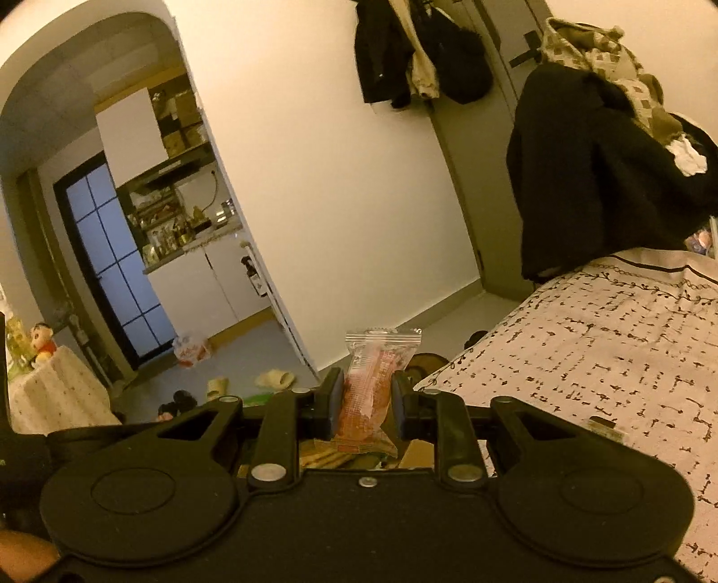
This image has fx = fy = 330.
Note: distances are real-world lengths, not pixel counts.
(1) dist the spot at pixel <168, 309> to the spot at pixel <443, 250>?
Solution: 1.91 meters
(2) dist the spot at pixel <195, 270> to the spot at pixel <347, 411>?
Solution: 2.36 meters
(3) dist the spot at pixel <176, 267> to the spot at pixel <409, 98>?
Solution: 1.86 meters
(4) Which one's further back, the spot at pixel <409, 98> or the spot at pixel <443, 250>?
Solution: the spot at pixel <443, 250>
